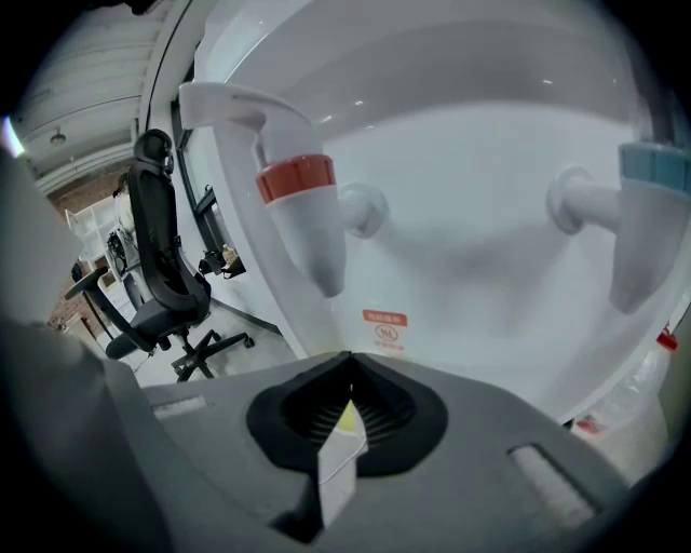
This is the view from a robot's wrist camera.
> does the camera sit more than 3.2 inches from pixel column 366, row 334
Yes
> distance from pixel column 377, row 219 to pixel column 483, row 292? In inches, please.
I get 2.7 inches.
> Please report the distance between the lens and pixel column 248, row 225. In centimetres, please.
Estimated at 9.7 centimetres.
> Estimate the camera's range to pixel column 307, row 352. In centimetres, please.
Roughly 14.8 centimetres.
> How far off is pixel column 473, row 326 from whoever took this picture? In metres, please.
The camera is 0.084 metres from pixel column 473, row 326.
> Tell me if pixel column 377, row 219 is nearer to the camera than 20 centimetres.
Yes
